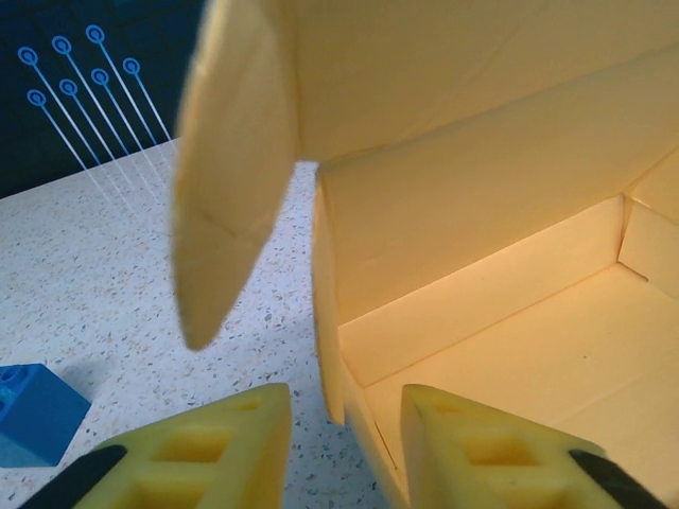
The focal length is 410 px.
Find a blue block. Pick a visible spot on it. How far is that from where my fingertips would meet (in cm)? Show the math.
Where the fingertips would meet: pixel (345, 405), depth ≈ 9.3 cm
Blue block: pixel (44, 413), depth ≈ 18.8 cm
Forward = object depth - fingertip depth = 18.8 - 9.3 = 9.5 cm
Right of the fingertips ≈ -13.7 cm
Down from the fingertips ≈ 3.9 cm
Straight-line distance = √(forward² + right² + down²) = √(9.5² + (-13.7)² + 3.9²) = 17.1 cm
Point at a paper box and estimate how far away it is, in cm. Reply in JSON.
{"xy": [567, 313], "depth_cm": 18.6}
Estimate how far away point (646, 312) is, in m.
0.177
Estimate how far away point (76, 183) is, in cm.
46.6
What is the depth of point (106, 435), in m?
0.198
